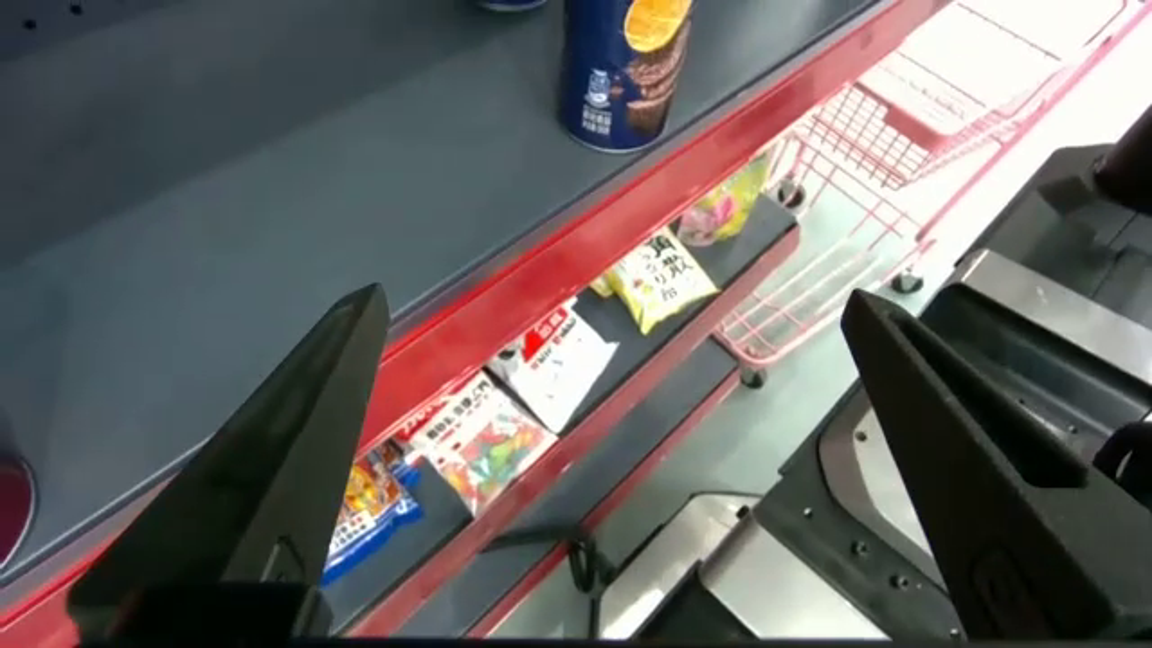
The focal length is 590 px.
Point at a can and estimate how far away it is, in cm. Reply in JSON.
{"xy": [625, 35], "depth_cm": 27.5}
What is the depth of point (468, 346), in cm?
29.0
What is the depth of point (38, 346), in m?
0.25
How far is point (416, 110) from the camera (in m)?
0.34
